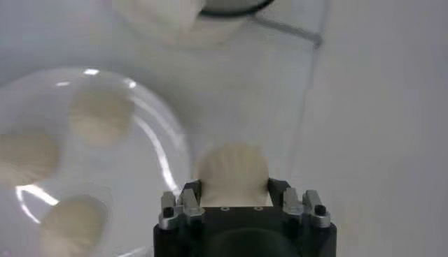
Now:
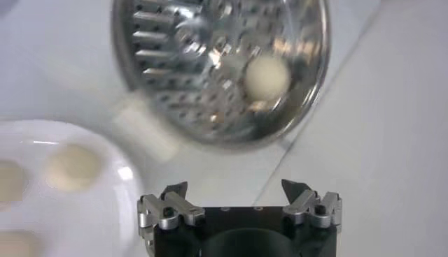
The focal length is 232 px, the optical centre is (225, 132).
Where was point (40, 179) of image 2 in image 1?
[71, 139]
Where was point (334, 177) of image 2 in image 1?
[376, 65]
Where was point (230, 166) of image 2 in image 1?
[262, 79]
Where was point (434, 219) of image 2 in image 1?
out of view
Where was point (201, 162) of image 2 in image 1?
[230, 82]
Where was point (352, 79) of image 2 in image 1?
out of view
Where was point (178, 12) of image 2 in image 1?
out of view
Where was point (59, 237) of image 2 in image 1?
[114, 196]
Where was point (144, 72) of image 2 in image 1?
out of view
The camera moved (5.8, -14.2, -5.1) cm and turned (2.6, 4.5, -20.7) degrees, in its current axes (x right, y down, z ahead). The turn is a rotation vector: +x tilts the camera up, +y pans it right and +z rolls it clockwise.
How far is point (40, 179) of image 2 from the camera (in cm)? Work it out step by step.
In image 1: (71, 139)
Lens distortion: small
Without the rotation = (71, 139) rotated by (-2.6, -4.5, 20.7) degrees = (50, 89)
Parallax in y = 89 − 179 = -90 px
Pixels from centre = 89 − 132 = -43 px
Depth = (focal length × move down − pixels from centre × move ahead) / parallax = (232 × (-14.2) − (-43) × (-5.1)) / (-90) = (-3294.4 − 219.3) / (-90) = -3513.7 / (-90) = 39.0 cm
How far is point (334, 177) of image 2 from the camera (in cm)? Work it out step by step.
In image 1: (376, 65)
Lens distortion: small
Without the rotation = (376, 65) rotated by (-2.6, -4.5, 20.7) degrees = (362, 130)
Parallax in y = 130 − 177 = -47 px
Pixels from centre = 130 − 132 = -2 px
Depth = (focal length × move down − pixels from centre × move ahead) / parallax = (232 × (-14.2) − (-2) × (-5.1)) / (-47) = (-3294.4 − 10.2) / (-47) = -3304.6 / (-47) = 70.3 cm
